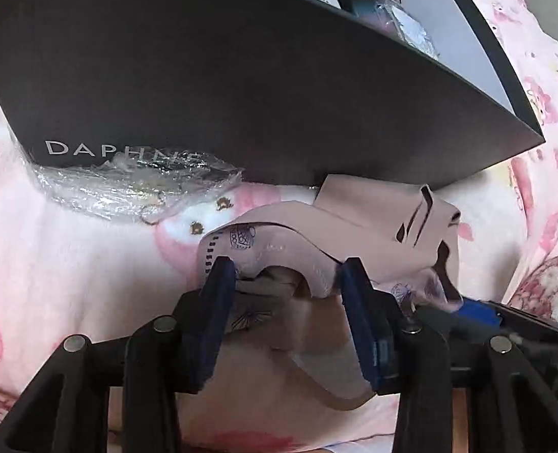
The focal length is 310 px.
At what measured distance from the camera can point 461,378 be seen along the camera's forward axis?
0.226ft

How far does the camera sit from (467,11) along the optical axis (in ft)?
0.584

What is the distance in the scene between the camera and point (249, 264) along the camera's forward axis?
127mm

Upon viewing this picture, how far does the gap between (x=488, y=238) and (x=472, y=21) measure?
0.176 metres

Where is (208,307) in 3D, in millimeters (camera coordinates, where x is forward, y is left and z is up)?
(90, 21, -24)

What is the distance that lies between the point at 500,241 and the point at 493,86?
0.122 metres

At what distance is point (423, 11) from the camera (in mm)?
213

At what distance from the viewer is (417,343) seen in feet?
0.239

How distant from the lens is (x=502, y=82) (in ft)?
0.531

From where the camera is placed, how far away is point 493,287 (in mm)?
201

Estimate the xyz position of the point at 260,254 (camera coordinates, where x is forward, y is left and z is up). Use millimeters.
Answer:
(127, 7, -11)

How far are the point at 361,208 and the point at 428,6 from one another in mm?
213

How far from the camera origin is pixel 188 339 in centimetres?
7.7

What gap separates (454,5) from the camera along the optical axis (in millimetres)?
186

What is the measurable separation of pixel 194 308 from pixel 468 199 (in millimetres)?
208

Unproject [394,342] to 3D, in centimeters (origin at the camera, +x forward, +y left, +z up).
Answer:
(7.9, -3.2, -3.3)
